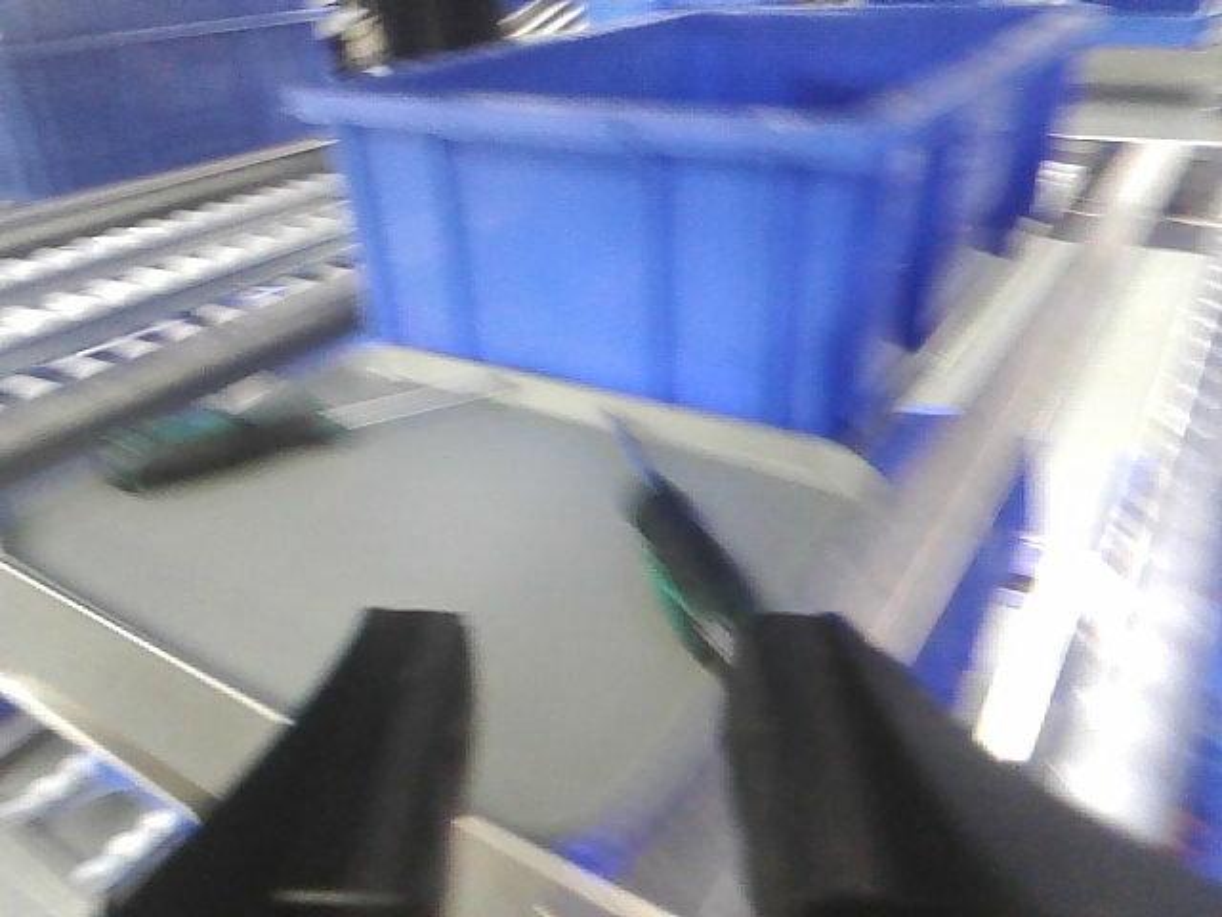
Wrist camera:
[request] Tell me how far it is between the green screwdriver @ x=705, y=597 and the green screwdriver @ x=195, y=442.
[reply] 28.2cm
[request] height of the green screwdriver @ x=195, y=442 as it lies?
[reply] 2.2cm
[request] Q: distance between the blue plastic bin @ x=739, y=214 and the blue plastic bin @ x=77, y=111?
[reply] 90.0cm
